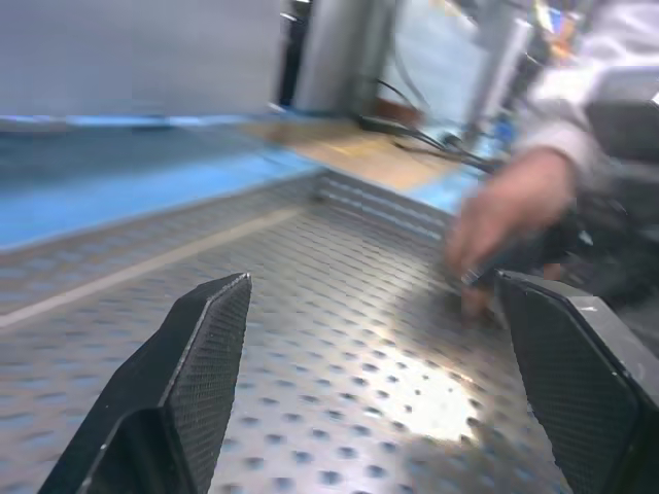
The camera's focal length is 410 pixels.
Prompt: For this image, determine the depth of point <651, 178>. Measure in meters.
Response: 0.195 m

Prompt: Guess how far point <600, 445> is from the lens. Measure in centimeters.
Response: 6.4 cm

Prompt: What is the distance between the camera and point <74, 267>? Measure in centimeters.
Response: 23.7 cm

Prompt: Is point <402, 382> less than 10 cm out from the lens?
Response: no

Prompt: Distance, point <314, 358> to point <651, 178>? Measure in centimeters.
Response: 19.7 cm

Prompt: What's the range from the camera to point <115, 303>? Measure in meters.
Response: 0.236 m

